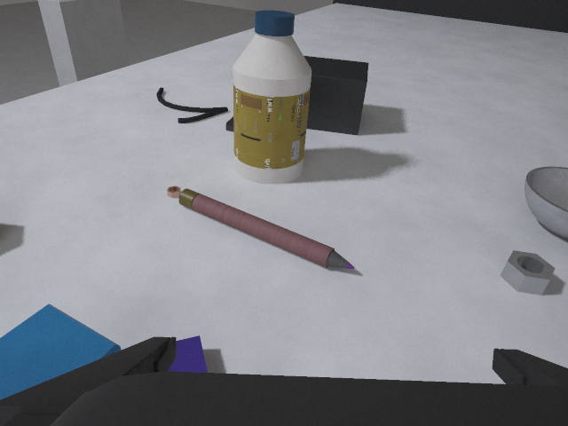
Question: between the box at pixel (336,94) and the marker at pixel (264,230) which is further from camera
Answer: the box

Question: Tell me the distance from the camera to the bottle at pixel (271,102). Write numbers in words.
Answer: thirty-one centimetres

Question: How far into the scene is the spot at pixel (555,46), counting from the camera? Write numbers in words.
Answer: ninety-three centimetres

Question: Depth estimate for the block at pixel (47,350), please. Write numbers in words.
Answer: fifteen centimetres

Question: Please estimate how far the spot at pixel (556,351) lies from the box at pixel (336,94). Write numbers in words.
Answer: thirty centimetres

